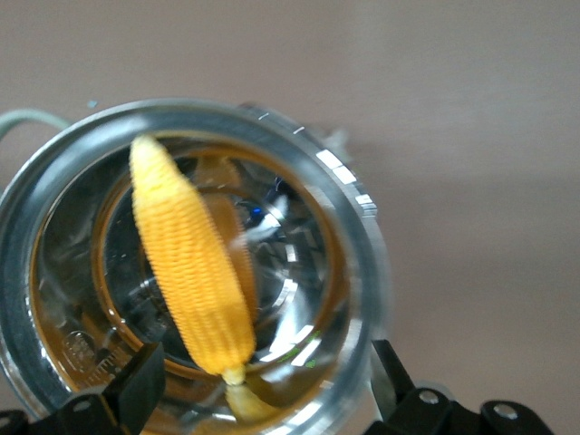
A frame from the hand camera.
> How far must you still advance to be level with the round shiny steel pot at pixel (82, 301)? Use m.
About 0.085 m.
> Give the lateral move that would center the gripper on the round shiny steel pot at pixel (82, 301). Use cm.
Left 13.8 cm.
